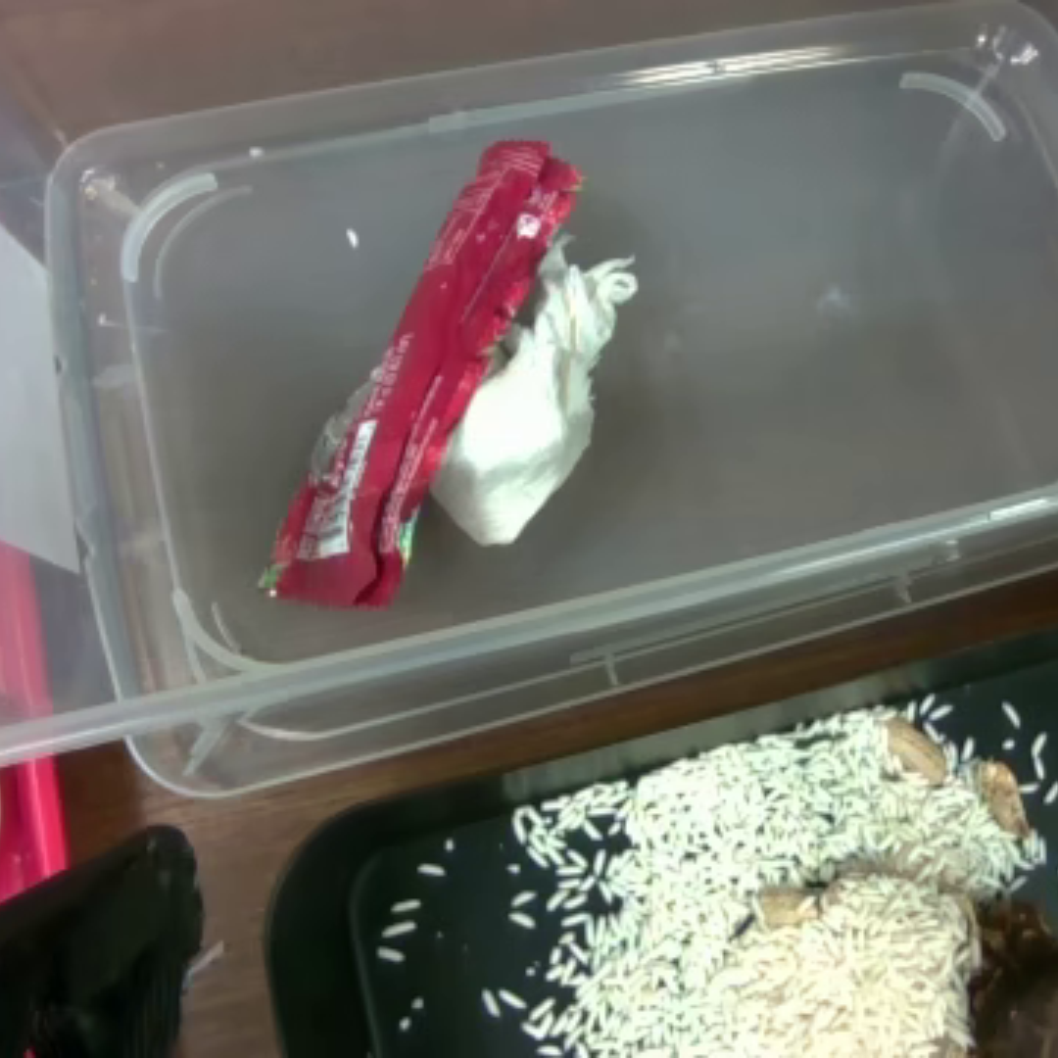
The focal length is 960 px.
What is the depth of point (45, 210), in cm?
25.3
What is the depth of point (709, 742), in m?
0.240
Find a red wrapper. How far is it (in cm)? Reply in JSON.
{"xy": [342, 553], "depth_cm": 21.0}
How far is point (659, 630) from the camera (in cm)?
25.3
